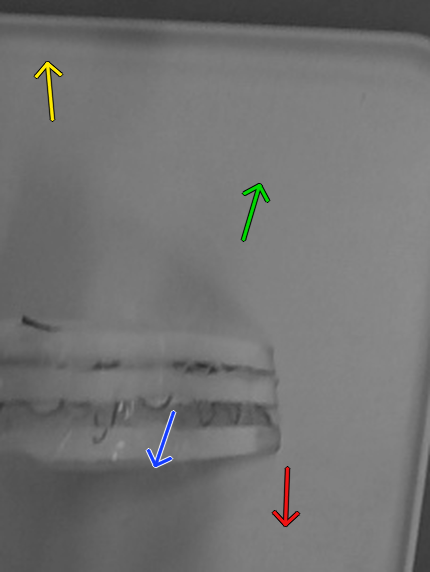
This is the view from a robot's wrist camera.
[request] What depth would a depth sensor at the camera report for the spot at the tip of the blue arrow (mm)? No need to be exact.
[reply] 329 mm
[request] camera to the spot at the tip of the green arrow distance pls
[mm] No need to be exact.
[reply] 342 mm
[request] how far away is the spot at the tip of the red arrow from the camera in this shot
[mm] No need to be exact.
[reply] 314 mm
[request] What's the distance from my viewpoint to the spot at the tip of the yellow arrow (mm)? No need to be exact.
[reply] 374 mm
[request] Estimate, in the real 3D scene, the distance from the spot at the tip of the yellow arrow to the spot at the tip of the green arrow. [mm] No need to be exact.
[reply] 127 mm
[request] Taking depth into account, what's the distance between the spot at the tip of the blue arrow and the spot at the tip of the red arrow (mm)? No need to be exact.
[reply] 64 mm
